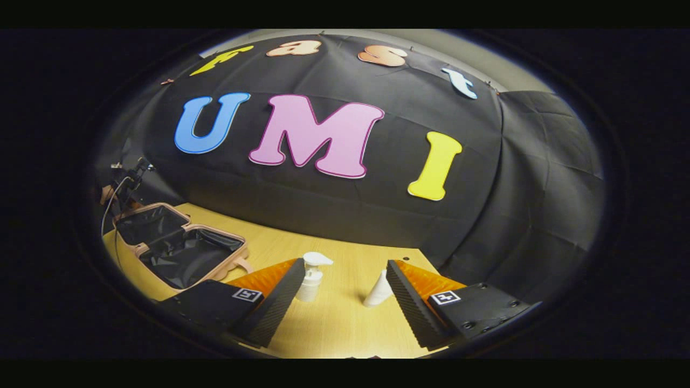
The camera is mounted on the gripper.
Can you measure the pump bottle at (311, 276) to the point at (277, 258)? -> 21.3cm
how far away is the point at (334, 78) from the camera in this shot -> 41.6cm
How much is the distance from the point at (378, 224) to the point at (309, 124)? -> 45.1cm
What is the depth value of the pump bottle at (311, 276)? -> 27.2cm
Does the camera see the point at (277, 258) at a greater distance than the point at (443, 284)? -> yes
